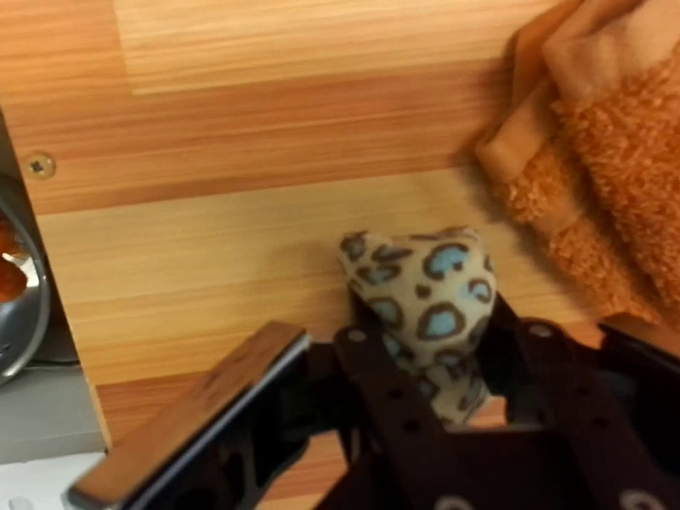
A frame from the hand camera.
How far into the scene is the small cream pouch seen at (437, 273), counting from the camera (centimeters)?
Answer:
roughly 13.1cm
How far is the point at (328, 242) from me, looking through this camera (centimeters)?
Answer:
roughly 15.9cm
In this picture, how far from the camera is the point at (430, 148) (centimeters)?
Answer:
roughly 15.1cm
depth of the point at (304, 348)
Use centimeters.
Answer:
roughly 12.2cm
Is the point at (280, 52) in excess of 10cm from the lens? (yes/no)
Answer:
yes
